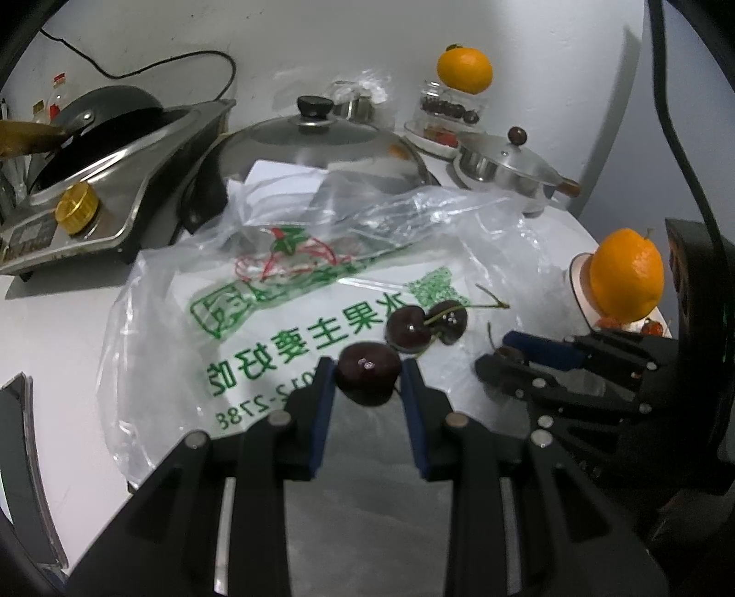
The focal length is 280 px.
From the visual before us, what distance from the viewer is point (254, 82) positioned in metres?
0.397

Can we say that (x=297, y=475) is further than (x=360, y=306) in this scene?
No

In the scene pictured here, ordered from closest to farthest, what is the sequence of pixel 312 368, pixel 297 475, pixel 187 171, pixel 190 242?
pixel 297 475, pixel 190 242, pixel 312 368, pixel 187 171

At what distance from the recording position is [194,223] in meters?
0.232

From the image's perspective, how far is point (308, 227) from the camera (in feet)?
0.579

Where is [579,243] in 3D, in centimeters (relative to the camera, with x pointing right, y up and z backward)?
(31.4, 8.0, -32.4)

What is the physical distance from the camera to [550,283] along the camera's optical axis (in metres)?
0.170

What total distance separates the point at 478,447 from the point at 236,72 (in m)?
0.630

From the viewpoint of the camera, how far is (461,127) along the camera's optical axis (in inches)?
16.12

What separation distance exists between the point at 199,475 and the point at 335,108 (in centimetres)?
49.7

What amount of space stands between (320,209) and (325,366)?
0.364 feet

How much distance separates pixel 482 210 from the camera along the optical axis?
0.644 feet

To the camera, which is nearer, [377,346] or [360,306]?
[377,346]

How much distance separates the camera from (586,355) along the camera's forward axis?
0.432 ft

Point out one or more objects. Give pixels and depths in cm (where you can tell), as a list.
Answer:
- printed plastic bag (257, 321): 17.7 cm
- dark cherry (368, 373): 10.9 cm
- white table (55, 340)

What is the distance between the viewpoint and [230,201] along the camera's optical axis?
14.9 cm

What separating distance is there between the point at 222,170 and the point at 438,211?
0.202 metres

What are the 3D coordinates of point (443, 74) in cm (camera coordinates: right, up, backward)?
(12.8, 36.6, -34.4)
